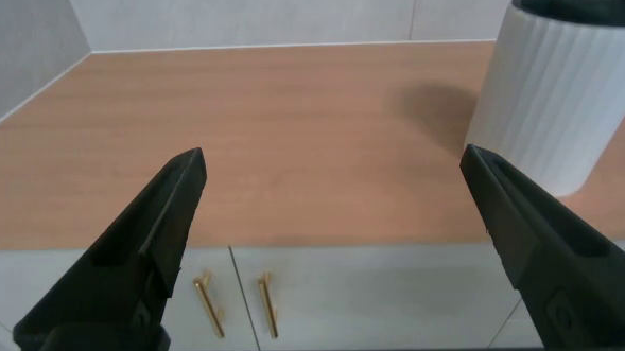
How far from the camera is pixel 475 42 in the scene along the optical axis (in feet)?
2.652

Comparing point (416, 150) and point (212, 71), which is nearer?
point (416, 150)

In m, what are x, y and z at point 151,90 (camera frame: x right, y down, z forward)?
(-0.307, -0.162, 0.643)

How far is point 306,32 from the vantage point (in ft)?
2.592

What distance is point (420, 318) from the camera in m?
0.534

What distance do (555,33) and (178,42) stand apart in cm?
74.8

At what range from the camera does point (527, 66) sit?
0.348 metres

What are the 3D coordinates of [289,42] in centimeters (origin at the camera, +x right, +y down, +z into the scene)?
(-5.5, -31.5, 80.7)

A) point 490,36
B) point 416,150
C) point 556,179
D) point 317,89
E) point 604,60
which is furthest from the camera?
point 490,36

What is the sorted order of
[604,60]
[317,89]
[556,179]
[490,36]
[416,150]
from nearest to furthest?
1. [604,60]
2. [556,179]
3. [416,150]
4. [317,89]
5. [490,36]

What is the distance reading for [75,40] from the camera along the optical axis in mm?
755

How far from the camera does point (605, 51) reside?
0.304 meters

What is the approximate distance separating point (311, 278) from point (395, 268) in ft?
0.347

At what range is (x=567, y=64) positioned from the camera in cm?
32.2

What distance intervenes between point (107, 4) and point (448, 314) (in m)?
0.915

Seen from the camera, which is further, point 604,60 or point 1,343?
point 1,343

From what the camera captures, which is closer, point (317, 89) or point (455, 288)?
point (455, 288)

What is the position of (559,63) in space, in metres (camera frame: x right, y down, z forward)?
(0.239, -0.109, 0.325)

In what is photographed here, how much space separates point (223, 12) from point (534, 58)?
0.643 metres

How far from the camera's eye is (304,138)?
514mm

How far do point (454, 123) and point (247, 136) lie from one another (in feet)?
1.065

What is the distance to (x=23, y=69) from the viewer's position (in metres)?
0.621

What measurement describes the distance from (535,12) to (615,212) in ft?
0.824
